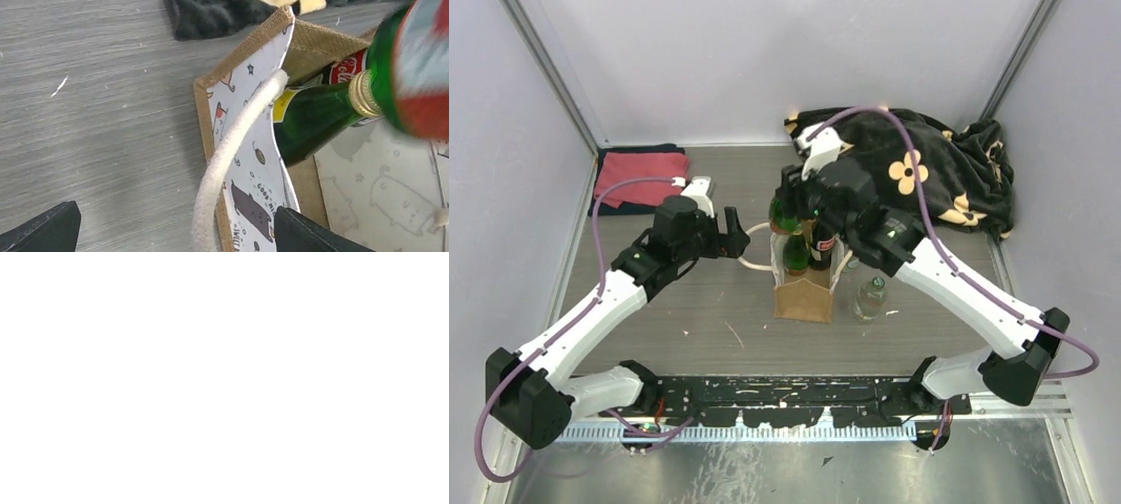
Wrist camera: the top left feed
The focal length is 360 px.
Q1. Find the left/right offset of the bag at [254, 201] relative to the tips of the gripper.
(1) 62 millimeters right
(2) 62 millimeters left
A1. (1) 62 millimeters right

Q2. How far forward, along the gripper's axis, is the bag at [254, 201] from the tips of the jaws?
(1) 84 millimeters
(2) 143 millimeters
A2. (1) 84 millimeters

